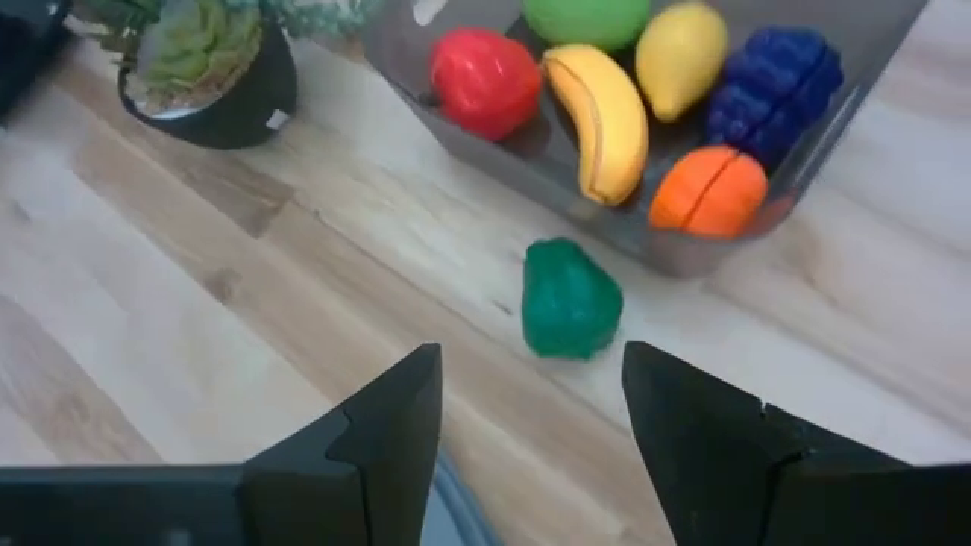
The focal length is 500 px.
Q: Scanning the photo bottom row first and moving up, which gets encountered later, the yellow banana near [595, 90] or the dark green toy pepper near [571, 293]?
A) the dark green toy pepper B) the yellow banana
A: B) the yellow banana
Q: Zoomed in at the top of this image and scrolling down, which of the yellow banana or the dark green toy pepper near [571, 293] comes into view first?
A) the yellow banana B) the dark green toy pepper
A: A) the yellow banana
